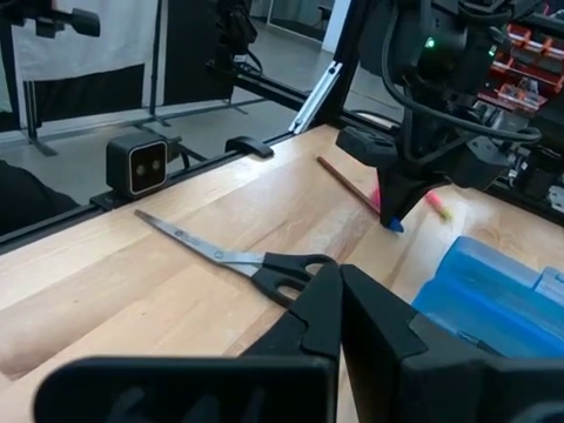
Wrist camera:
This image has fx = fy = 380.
From the camera's viewpoint, the closer of the spot at pixel (x=75, y=341) and the spot at pixel (x=469, y=101) is the spot at pixel (x=75, y=341).
From the camera's viewpoint, the closer of the spot at pixel (x=106, y=294) and the spot at pixel (x=46, y=76) is the spot at pixel (x=106, y=294).
From the camera's viewpoint, the closer of the spot at pixel (x=161, y=108) and the spot at pixel (x=74, y=212) is the spot at pixel (x=74, y=212).
The spot at pixel (x=430, y=314) appears at a camera distance of 29.2 cm.
